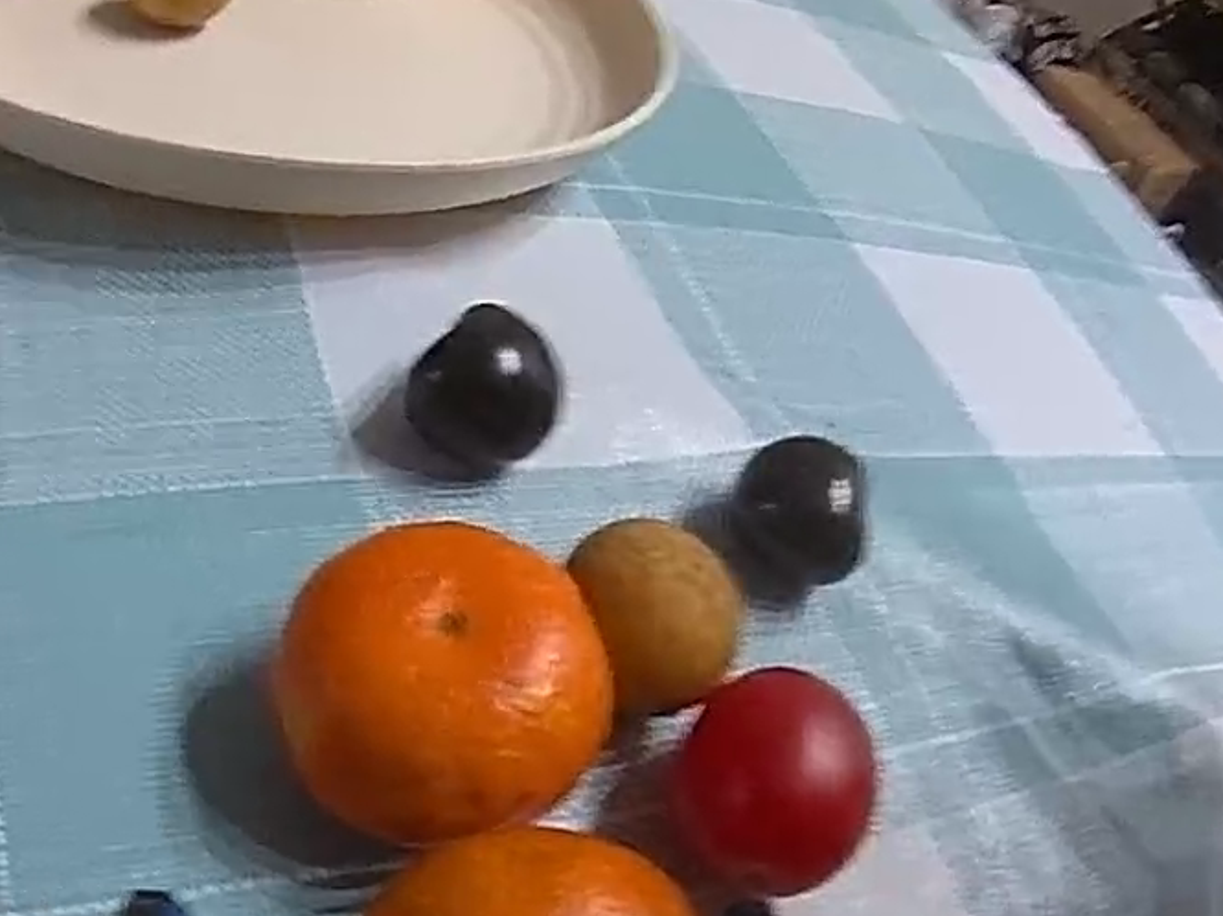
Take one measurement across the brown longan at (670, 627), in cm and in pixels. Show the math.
Physical size ≈ 2.7 cm
Endpoints: (633, 518), (696, 701)
Size in pixels = √((696 − 633)² + (701 − 518)²) = 194 px
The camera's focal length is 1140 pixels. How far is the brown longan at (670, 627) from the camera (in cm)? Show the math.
Distance = focal length × physical size ÷ size in pixels = 1140 × 2.7 ÷ 194 = 15.9 cm
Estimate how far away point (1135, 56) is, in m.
1.416
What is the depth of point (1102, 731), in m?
0.197
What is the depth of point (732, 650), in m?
0.157
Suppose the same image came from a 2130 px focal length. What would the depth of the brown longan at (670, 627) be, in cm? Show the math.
Distance = focal length × physical size ÷ size in pixels = 2130 × 2.7 ÷ 194 = 29.6 cm
